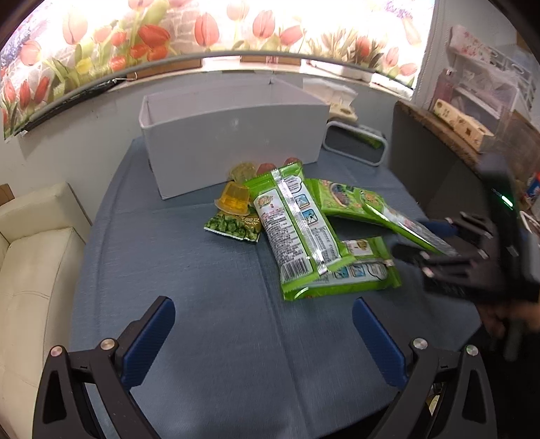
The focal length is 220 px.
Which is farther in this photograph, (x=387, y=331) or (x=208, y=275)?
(x=208, y=275)

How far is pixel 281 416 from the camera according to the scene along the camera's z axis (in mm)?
131

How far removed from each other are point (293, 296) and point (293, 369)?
0.074 metres

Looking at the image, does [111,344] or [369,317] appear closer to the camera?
[111,344]

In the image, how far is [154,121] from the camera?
36.6 cm

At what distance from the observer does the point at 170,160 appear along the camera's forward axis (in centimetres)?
25.8

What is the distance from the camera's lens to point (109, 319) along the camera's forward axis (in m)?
0.169

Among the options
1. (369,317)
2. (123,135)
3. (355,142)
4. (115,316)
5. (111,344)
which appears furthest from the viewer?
(123,135)

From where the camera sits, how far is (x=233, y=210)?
251 mm

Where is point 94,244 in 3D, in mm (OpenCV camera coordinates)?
(-248, 30, 230)

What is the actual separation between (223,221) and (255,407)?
0.661ft

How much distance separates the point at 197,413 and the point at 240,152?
0.325 m

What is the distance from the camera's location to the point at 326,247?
0.216 m

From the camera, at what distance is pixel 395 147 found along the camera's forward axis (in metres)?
0.766

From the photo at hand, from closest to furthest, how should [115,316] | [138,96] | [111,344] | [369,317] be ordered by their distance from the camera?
[111,344] → [369,317] → [115,316] → [138,96]

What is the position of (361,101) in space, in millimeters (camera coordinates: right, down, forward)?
(308, -403, 601)

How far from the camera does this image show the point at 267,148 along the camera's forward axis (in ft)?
1.056

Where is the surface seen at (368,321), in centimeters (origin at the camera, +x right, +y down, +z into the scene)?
(4.8, 4.8, 8.8)

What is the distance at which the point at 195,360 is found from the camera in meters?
0.160

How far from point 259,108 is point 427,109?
0.815 meters

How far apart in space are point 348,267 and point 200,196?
224 mm

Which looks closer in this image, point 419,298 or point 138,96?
point 419,298

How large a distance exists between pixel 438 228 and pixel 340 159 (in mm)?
262
